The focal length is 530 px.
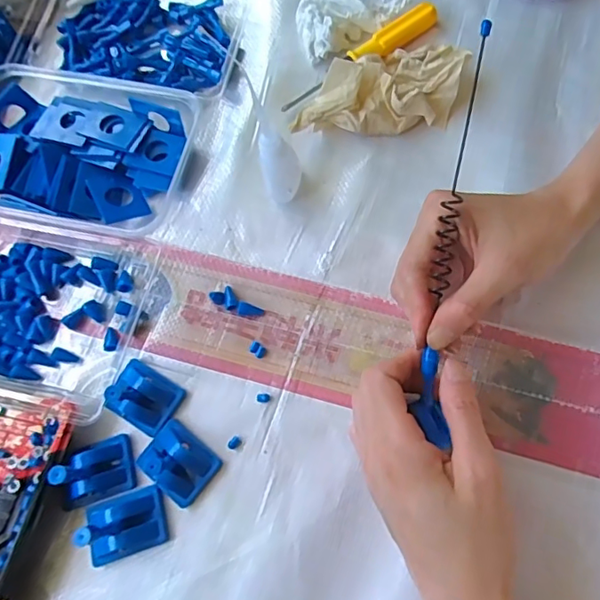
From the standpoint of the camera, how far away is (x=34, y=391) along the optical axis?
389 mm

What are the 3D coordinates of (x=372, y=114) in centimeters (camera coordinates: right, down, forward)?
(5.4, -13.6, 37.4)

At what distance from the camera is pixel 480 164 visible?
355 mm

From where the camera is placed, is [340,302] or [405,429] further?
[340,302]

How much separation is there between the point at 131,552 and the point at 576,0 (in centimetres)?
50.9

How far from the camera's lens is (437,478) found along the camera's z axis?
0.26 metres

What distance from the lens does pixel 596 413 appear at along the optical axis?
1.021 ft

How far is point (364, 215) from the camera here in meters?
0.38

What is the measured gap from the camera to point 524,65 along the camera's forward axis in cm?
38.3

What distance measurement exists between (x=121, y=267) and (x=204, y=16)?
0.721 ft

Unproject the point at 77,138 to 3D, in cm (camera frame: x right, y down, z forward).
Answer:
(-15.8, -12.0, 40.7)

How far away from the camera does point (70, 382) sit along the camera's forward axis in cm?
38.7

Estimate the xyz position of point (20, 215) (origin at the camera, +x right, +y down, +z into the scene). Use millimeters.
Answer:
(-187, -60, 396)

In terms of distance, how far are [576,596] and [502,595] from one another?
8.1 centimetres

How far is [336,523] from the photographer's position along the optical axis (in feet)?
1.08

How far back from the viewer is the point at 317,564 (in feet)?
1.07

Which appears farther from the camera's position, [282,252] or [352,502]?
[282,252]

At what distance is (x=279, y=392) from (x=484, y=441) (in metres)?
0.14

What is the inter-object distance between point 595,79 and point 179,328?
0.36 metres

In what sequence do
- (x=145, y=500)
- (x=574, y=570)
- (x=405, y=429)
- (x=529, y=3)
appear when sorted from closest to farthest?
(x=405, y=429) → (x=574, y=570) → (x=145, y=500) → (x=529, y=3)

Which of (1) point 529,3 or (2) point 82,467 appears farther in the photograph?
(1) point 529,3

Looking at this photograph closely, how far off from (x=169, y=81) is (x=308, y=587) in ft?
1.19

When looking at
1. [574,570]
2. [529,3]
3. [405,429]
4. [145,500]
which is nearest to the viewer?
[405,429]
